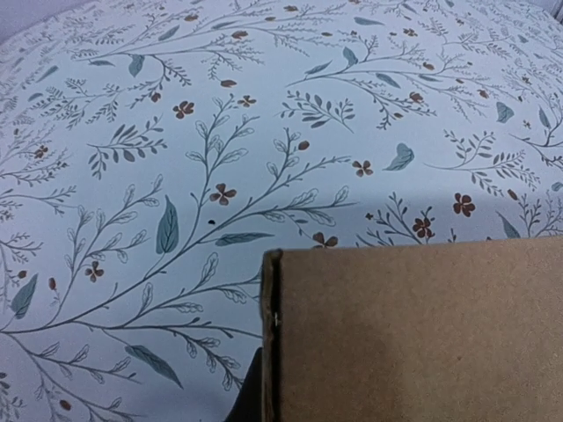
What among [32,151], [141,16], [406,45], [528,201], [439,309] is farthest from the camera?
[141,16]

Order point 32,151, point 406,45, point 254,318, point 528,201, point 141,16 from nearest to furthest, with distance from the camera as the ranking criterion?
point 254,318 → point 528,201 → point 32,151 → point 406,45 → point 141,16

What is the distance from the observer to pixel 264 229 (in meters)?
0.157

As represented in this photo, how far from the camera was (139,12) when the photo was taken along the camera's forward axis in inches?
11.38

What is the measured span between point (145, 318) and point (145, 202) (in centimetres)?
6.8

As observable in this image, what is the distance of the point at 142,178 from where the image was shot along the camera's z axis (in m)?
0.174

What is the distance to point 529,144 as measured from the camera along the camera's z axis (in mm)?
186

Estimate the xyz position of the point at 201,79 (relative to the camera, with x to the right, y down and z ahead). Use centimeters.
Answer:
(-6.0, -9.9, 21.5)

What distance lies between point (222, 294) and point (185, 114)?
12.7cm

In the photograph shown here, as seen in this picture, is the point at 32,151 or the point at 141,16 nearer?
the point at 32,151

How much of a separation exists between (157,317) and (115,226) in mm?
61

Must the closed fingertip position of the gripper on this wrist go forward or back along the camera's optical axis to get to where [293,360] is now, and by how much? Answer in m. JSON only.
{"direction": "back", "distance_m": 0.047}

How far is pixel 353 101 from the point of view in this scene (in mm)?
200

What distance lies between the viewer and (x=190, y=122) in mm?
193

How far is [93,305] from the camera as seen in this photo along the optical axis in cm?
13.7

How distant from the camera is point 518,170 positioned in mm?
174

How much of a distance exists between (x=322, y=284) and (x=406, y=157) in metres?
0.150

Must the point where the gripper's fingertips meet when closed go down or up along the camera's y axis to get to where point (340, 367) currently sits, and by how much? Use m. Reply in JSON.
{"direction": "up", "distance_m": 0.025}

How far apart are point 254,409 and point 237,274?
0.087 metres

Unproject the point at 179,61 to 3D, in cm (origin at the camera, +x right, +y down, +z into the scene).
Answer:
(-8.6, -12.5, 22.9)

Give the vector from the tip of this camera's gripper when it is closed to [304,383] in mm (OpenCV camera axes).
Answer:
(4, -23, -49)

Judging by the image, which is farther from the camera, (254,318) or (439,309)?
(254,318)

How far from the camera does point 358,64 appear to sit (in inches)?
8.73

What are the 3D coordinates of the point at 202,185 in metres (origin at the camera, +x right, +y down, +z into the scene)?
(-0.044, -0.012, 0.170)

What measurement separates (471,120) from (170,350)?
25.4 centimetres

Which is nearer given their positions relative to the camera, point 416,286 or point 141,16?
point 416,286

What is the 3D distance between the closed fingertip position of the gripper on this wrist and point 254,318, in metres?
0.045
